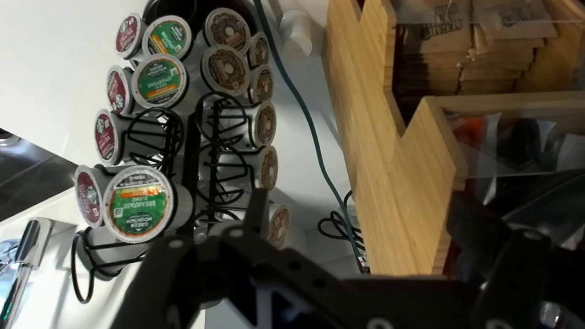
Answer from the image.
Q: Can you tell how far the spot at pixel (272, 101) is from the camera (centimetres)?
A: 54.8 centimetres
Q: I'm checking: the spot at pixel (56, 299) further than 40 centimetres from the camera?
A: yes
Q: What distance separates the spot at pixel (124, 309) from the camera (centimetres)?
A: 8.2 centimetres
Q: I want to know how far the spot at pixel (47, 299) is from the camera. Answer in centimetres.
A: 78.4 centimetres
